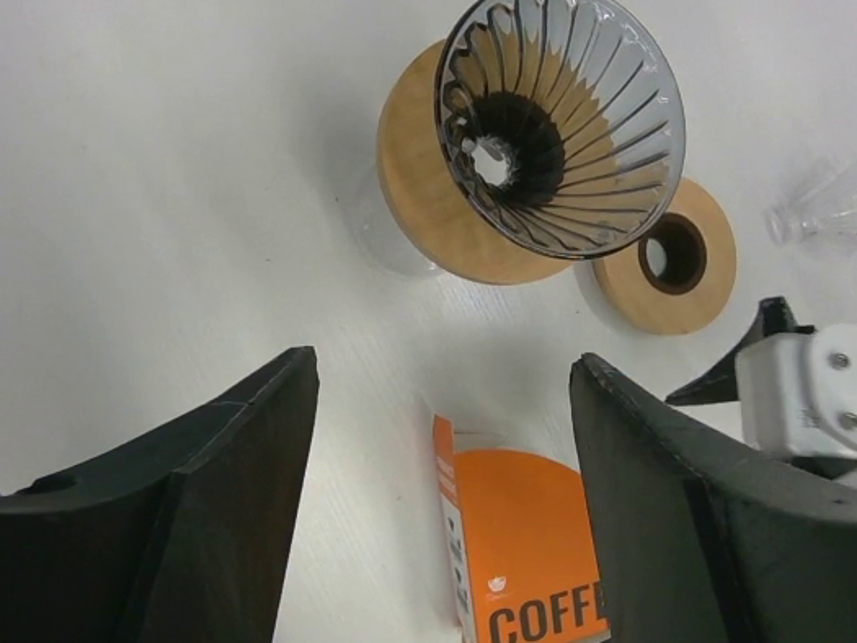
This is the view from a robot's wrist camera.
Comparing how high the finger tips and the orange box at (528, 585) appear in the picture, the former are higher.
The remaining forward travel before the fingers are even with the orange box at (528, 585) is 0.028 m.
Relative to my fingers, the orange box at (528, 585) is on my right.
